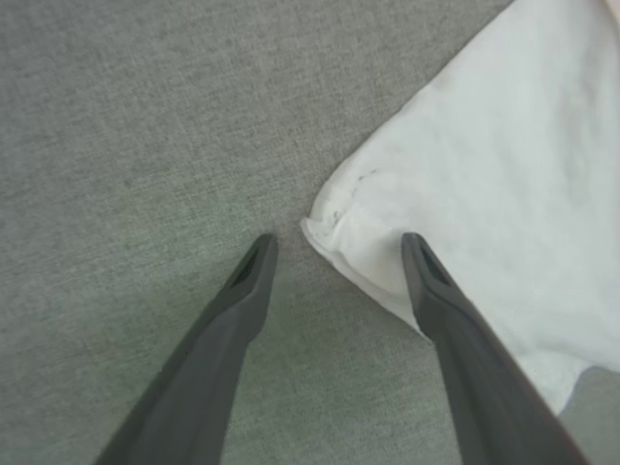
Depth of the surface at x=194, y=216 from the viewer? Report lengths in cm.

Looks like 10.0 cm.

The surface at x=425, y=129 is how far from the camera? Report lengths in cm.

Depth: 9.5 cm.

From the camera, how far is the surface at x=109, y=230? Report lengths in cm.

Roughly 10.0 cm.

